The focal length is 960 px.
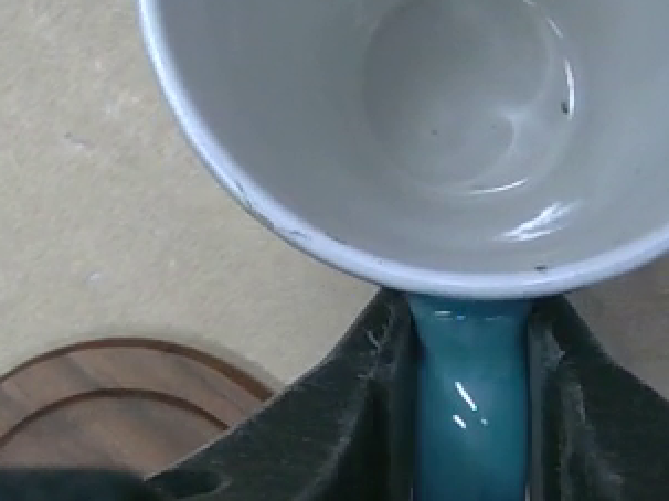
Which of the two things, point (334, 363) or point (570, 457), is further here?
point (334, 363)

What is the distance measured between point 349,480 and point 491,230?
89mm

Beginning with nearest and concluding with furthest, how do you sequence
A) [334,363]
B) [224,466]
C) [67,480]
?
[67,480]
[224,466]
[334,363]

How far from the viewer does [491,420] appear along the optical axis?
0.385 ft

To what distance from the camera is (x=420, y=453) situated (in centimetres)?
11.9

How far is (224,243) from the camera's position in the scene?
0.213m

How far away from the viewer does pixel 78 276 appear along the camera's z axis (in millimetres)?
216

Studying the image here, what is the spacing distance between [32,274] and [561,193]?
0.117 metres

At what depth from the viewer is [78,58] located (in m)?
0.217

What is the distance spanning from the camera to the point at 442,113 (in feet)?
0.600

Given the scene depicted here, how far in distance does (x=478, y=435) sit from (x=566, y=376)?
0.82 inches

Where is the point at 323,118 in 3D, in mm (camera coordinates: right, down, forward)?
(-1, -22, 159)

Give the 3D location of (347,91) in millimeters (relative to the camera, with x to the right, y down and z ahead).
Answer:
(3, -29, 173)

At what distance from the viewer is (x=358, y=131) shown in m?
0.178

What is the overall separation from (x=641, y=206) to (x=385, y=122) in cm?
7.4

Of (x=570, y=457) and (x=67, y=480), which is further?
(x=570, y=457)

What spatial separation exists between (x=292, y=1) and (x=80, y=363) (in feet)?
0.325

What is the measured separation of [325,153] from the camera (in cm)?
15.3

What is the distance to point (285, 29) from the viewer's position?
144 millimetres

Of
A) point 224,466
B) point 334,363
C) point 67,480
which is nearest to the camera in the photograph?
point 67,480

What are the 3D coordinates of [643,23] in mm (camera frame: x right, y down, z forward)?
(50, -37, 147)
